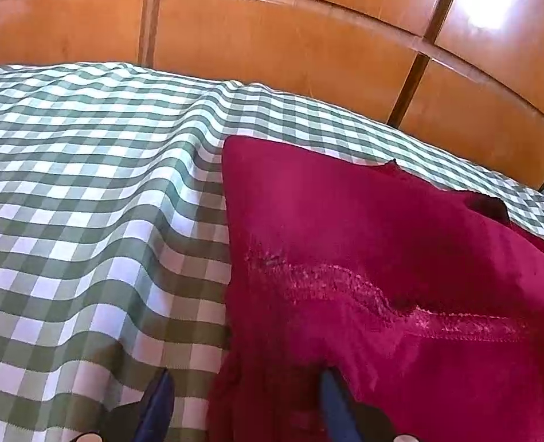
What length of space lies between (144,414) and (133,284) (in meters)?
0.088

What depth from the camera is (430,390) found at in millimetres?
144

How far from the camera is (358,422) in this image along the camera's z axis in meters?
0.081

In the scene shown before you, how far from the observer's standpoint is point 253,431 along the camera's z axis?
0.115m

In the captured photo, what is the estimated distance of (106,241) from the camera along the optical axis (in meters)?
0.197

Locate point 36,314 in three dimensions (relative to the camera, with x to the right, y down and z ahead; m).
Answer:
(-0.121, 0.043, 0.148)

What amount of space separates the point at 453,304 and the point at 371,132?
0.906 feet

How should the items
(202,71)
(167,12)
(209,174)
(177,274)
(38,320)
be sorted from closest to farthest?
(38,320), (177,274), (209,174), (167,12), (202,71)

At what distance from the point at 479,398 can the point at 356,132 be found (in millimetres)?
320

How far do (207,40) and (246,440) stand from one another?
0.487m

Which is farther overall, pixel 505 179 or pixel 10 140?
pixel 505 179

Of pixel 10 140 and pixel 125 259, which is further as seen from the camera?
pixel 10 140

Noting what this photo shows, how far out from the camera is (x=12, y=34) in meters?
0.390

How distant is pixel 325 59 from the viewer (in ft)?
1.547

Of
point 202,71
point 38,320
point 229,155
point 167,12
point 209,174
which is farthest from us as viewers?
point 202,71

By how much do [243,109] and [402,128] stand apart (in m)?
0.293

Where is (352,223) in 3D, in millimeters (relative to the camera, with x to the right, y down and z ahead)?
(48, 1, 207)

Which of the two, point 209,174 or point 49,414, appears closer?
point 49,414

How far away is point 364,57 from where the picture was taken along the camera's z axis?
467 millimetres

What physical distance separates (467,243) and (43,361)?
0.258 meters

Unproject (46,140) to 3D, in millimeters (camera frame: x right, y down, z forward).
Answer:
(-200, -83, 270)

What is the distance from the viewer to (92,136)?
0.285m

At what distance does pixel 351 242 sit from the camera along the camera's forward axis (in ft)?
0.652
